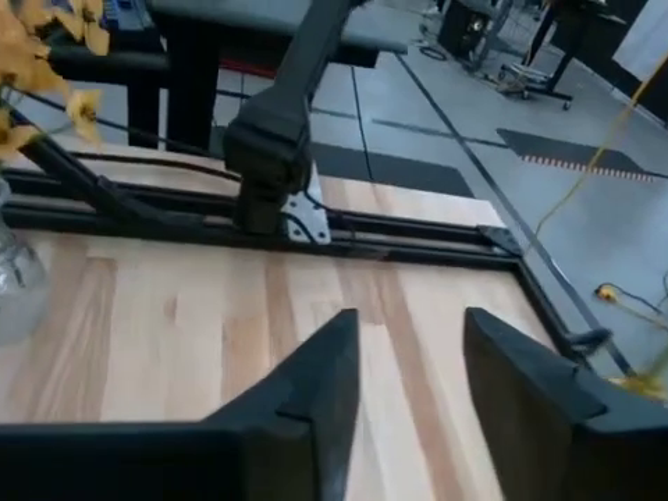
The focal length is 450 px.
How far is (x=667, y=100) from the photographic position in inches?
185.93

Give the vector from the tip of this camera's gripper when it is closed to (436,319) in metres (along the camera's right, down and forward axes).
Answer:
(0.104, 0.063, 0.420)

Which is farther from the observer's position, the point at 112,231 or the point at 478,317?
the point at 112,231

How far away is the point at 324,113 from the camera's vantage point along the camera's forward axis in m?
2.86

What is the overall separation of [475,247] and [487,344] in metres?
0.58

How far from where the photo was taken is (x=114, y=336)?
1.343ft

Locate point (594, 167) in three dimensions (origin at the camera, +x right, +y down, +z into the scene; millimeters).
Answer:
(2087, -663, 3406)

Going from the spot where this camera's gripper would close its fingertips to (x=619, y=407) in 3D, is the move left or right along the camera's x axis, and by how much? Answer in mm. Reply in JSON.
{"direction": "right", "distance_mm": 20}

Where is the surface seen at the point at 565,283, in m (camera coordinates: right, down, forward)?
(1.165, 0.164, 2.154)

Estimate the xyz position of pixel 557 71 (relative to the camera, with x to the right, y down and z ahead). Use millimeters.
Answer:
(2282, -1828, 4379)

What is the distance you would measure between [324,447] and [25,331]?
0.41 m

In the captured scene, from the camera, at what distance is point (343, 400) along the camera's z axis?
0.08m

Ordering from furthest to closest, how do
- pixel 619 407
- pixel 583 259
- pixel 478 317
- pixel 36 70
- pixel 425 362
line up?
1. pixel 583 259
2. pixel 425 362
3. pixel 36 70
4. pixel 478 317
5. pixel 619 407

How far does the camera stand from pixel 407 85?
3.65m

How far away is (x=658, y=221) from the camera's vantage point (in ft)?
9.80

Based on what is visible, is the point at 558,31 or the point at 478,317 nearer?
the point at 478,317

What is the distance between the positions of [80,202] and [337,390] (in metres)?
0.51

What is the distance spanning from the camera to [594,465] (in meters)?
0.05

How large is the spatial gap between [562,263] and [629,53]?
397.9 centimetres

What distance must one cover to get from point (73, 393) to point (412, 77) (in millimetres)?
3949

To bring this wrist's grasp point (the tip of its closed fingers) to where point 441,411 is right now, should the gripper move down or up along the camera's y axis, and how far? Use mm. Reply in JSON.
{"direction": "down", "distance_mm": 140}

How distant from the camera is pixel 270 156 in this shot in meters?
0.46

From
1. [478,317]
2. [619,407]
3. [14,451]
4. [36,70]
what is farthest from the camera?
[36,70]

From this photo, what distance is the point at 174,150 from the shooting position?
0.63 meters

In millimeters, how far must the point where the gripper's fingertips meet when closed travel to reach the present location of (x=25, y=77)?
219

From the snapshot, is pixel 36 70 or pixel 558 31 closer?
pixel 36 70

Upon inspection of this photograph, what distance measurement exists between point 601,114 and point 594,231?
2.71 m
